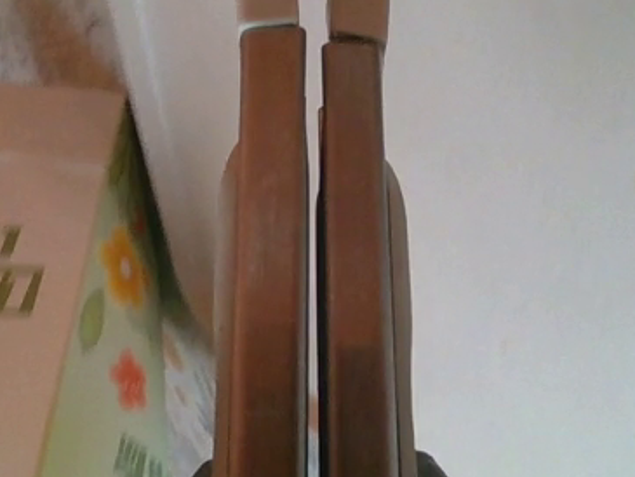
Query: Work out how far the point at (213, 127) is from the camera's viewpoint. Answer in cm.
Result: 29.5 centimetres.
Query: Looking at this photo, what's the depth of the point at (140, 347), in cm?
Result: 33.3 centimetres.
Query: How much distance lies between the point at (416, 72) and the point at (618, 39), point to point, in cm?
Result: 5.8 centimetres.
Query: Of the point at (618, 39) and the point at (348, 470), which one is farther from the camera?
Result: The point at (618, 39).
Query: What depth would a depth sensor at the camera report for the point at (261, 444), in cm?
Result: 7.0 centimetres.
